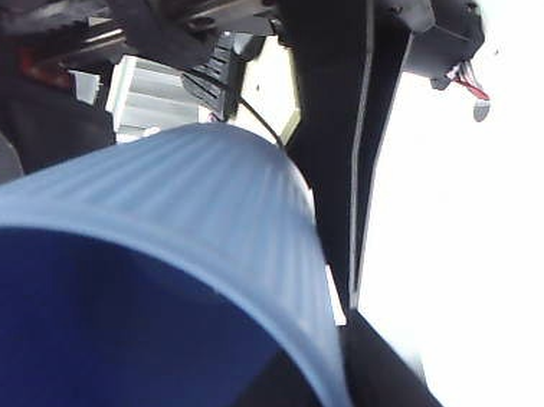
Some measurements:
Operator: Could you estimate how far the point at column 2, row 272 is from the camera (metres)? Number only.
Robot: 0.142
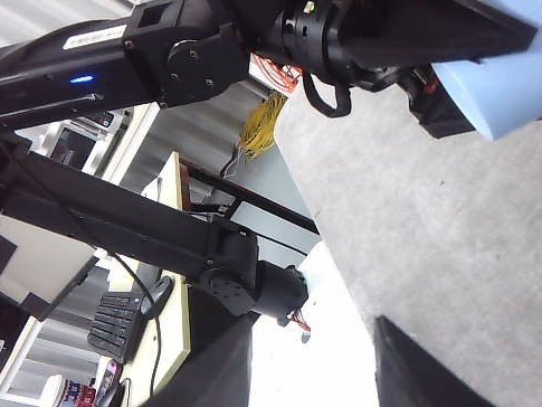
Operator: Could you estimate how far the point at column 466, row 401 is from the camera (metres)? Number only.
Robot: 0.082
